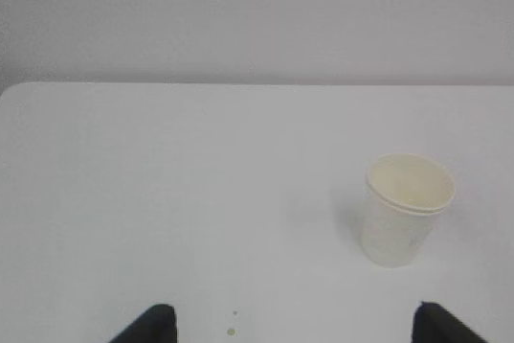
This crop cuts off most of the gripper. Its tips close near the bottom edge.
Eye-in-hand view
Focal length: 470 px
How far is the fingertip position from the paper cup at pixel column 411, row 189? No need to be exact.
Around 13 in.
